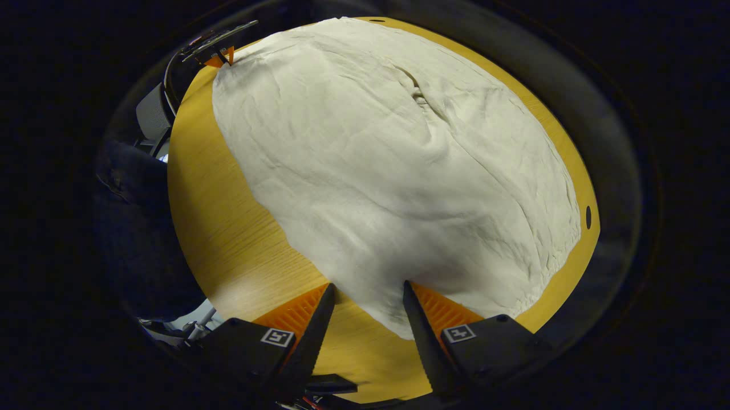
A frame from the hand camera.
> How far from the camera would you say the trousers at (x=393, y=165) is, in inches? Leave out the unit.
5.7
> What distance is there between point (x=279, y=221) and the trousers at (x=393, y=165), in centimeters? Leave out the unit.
11.1
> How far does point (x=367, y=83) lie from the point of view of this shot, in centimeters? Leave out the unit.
14.7
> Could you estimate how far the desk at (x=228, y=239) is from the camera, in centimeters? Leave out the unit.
14.3
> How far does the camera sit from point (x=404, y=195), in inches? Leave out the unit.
5.7
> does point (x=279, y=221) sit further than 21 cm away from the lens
no
